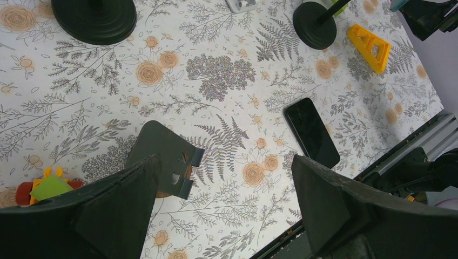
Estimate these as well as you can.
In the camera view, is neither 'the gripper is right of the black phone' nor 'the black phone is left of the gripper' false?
No

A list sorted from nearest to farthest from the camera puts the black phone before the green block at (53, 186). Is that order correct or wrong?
Wrong

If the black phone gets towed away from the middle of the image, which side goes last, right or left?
Left

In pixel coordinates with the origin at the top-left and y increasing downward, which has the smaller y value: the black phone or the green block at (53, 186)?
The black phone

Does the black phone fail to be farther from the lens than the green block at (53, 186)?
No

